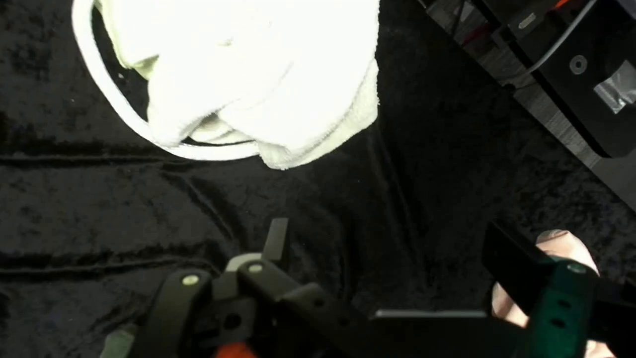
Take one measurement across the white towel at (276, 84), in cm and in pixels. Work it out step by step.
Real size ≈ 25.5 cm
Edge pixels: (97, 84), (376, 84)
Size in pixels = 376 - 97 = 279 px
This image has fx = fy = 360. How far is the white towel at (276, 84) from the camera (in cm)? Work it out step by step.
Depth = focal length · real size / size in pixels = 360 · 25.5 / 279 = 32.9 cm
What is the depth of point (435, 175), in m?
0.38
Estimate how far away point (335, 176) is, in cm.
37.2
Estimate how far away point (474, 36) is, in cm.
39.1
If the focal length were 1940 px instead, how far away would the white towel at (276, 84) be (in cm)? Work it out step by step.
Depth = focal length · real size / size in pixels = 1940 · 25.5 / 279 = 177.3 cm
